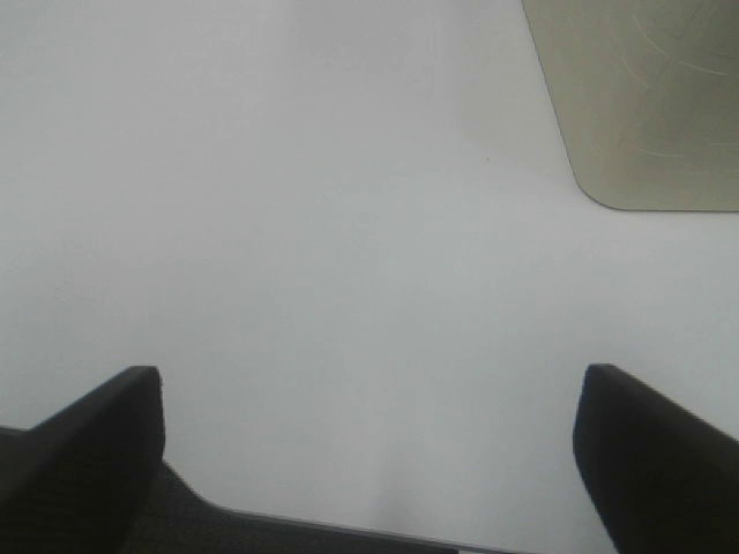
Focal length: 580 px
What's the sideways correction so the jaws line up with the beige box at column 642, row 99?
Right 166 mm
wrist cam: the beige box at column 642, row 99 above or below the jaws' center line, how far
Up 36 mm
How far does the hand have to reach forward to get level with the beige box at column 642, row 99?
249 mm
